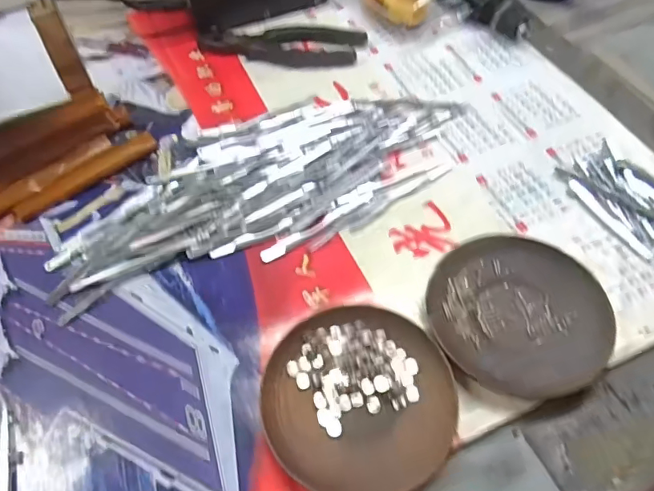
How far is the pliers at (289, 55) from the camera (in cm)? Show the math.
Edge pixels: (197, 43), (367, 43)
Physical size across the view ≈ 17.3 cm
Size in pixels = 367 − 197 = 170 px
Focal length ≈ 490 px
Depth = focal length × physical size / size in pixels = 490 × 17.3 / 170 = 49.9 cm
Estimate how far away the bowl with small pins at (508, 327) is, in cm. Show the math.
Edge pixels: (426, 316), (615, 316)
Physical size across the view ≈ 12.7 cm
Size in pixels = 615 − 426 = 189 px
Depth = focal length × physical size / size in pixels = 490 × 12.7 / 189 = 32.9 cm
